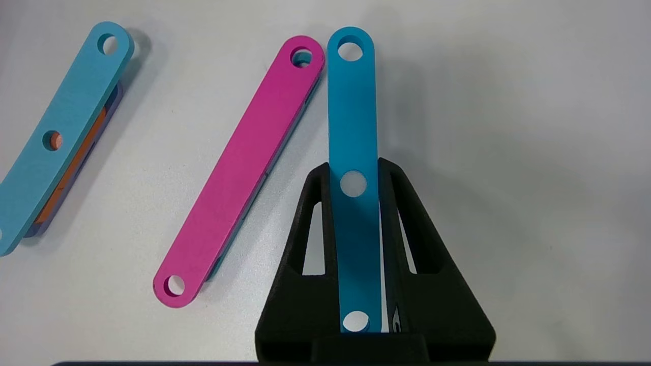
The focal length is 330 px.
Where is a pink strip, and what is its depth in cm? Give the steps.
Location: (239, 173)
Opposite edges: (167, 306), (314, 39)
Span in pixels = sqrt((314 - 167)**2 + (306 - 39)**2) = 305 px
Actual span ~ 13.0 cm
Distance from the camera = focal length * actual span / span in pixels = 330 * 13.0 / 305 = 14.1 cm
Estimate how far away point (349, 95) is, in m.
0.129
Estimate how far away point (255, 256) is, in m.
0.151
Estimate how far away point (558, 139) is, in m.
0.144
